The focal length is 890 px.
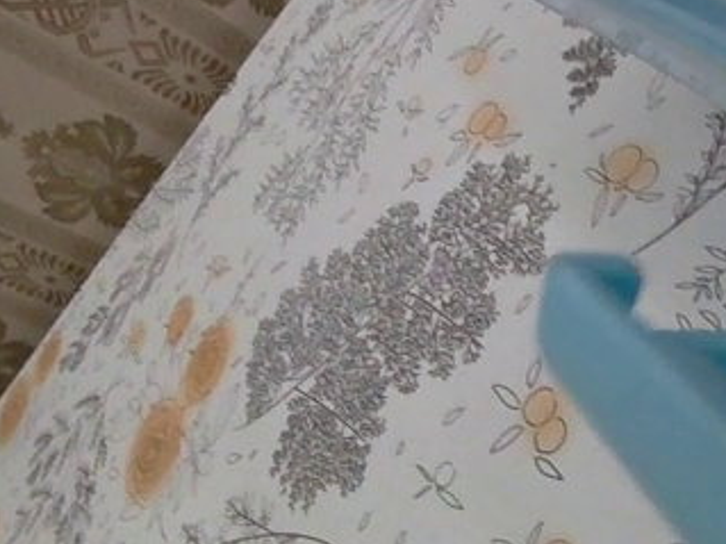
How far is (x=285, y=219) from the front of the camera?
0.331 metres

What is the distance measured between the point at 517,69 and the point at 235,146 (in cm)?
16.6

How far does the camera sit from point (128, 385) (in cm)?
38.0

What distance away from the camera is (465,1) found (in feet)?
0.963

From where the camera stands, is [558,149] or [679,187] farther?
[558,149]

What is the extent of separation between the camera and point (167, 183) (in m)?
0.438

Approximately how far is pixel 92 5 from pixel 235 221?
0.132 meters

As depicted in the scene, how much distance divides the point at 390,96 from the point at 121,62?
178mm

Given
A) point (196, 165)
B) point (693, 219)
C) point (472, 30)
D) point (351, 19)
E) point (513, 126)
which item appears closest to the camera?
point (693, 219)

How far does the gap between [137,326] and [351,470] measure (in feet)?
0.604

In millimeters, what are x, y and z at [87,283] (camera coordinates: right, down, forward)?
(-144, 6, 470)

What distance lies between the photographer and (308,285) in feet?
0.984

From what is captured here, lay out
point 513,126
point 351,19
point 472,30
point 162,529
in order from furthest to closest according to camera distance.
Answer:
point 351,19 → point 162,529 → point 472,30 → point 513,126

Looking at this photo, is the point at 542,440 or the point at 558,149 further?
the point at 558,149

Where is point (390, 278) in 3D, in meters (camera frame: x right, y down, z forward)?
(0.008, 0.002, 0.267)

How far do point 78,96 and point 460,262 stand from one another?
0.866ft

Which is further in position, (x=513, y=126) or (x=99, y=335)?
(x=99, y=335)

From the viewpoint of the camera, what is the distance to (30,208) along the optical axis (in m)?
0.464

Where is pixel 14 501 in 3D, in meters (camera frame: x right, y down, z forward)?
(-0.170, 0.112, 0.432)

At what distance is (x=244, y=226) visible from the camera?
1.159 ft

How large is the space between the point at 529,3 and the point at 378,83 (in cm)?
6.8

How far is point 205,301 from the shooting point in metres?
0.355

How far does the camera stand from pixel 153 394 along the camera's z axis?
14.15 inches
